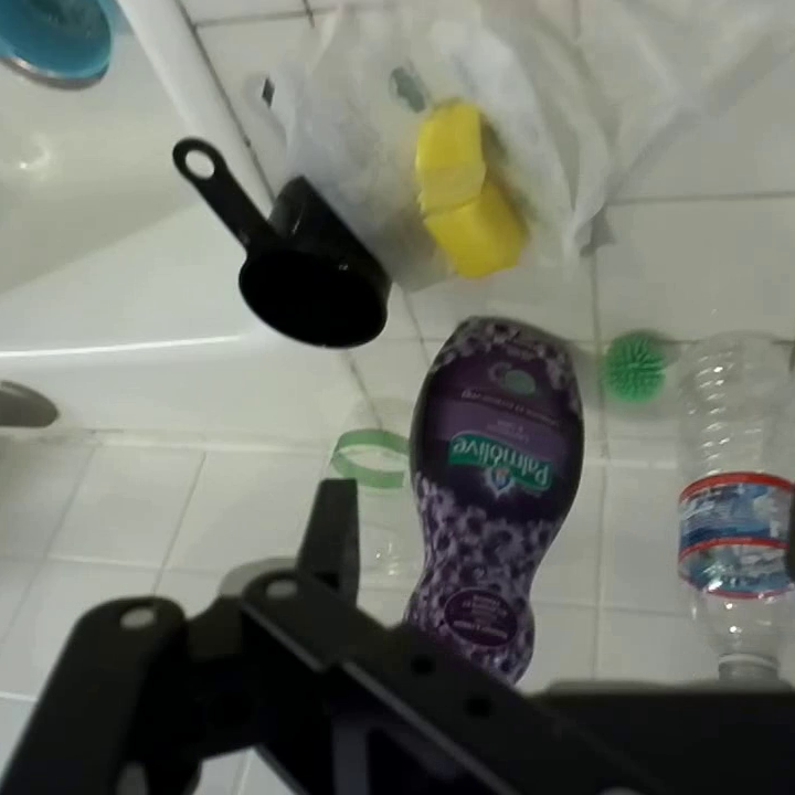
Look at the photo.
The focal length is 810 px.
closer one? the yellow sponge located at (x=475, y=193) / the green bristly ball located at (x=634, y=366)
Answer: the yellow sponge
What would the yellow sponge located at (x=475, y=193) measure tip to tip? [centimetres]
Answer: 8 centimetres
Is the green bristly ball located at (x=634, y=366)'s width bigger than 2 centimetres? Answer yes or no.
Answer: yes
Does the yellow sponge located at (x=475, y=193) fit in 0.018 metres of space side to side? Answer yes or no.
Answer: no
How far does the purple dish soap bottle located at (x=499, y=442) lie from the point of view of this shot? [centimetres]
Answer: 44 centimetres
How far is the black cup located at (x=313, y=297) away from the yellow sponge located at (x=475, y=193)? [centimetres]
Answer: 10 centimetres
